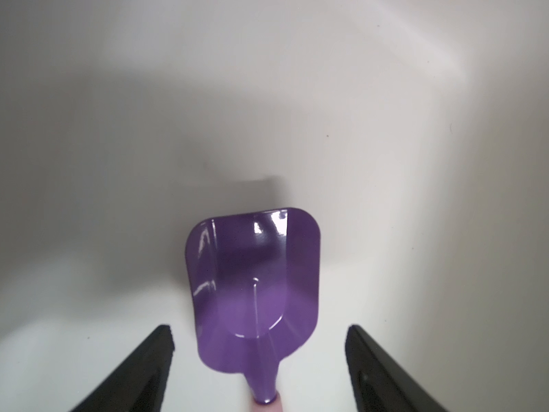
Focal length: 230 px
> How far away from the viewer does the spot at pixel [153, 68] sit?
11.4cm
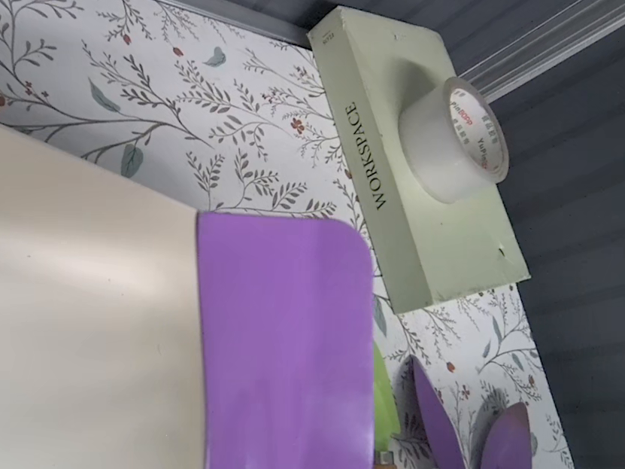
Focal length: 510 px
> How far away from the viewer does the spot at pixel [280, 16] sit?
52.5cm
